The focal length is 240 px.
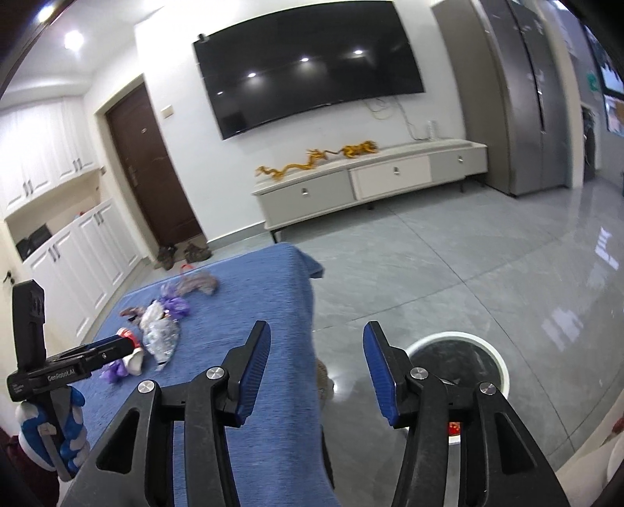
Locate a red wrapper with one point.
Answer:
[452, 428]

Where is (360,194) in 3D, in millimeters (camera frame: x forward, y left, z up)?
(1577, -305, 484)

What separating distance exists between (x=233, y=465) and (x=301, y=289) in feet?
1.084

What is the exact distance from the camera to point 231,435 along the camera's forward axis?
0.674ft

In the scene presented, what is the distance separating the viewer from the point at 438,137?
163.4 centimetres

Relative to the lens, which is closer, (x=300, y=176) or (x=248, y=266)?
(x=248, y=266)

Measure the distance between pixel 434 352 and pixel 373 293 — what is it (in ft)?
1.854

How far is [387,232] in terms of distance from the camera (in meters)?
1.427

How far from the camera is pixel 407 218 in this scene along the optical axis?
1503 millimetres

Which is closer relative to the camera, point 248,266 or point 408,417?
point 408,417

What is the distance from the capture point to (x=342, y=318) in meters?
0.956

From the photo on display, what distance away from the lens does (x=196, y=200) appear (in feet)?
5.818

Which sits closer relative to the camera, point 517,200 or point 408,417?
point 408,417

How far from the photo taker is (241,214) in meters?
1.873

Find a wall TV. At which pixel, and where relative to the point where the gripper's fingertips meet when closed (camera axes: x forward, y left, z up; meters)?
[307, 66], offset (1.122, 0.058, 1.428)

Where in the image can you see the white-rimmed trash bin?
(458, 360)

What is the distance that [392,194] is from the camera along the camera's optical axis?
1592 mm

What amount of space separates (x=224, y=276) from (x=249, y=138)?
1444mm

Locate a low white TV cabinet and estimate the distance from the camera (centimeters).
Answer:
[371,183], 153.9 centimeters

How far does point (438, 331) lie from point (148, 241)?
9.860ft

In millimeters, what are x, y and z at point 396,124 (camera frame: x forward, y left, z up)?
(1573, -626, 1101)
